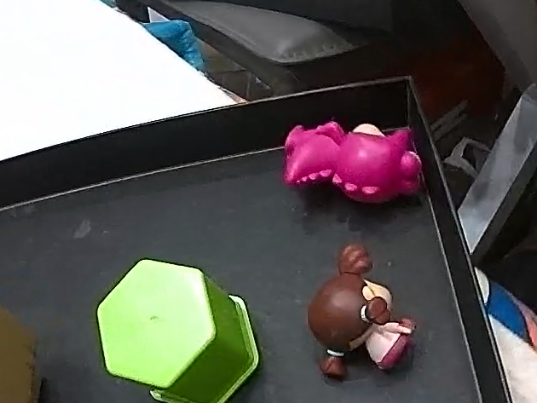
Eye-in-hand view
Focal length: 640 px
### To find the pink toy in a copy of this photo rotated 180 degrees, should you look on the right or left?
Left

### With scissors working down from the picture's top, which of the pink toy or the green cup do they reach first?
The pink toy

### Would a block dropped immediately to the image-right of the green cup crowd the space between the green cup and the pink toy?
Yes

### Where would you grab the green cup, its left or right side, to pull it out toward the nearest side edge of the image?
Left

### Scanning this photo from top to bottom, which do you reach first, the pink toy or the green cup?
The pink toy

